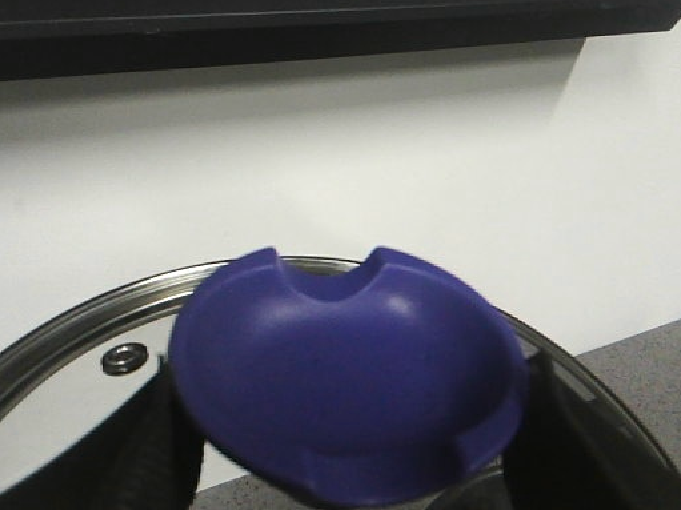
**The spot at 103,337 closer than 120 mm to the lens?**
No.

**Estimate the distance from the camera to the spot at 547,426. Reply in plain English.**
Roughly 97 mm from the viewpoint.

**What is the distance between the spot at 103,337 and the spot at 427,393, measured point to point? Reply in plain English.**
I get 91 mm.

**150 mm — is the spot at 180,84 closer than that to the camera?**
No.

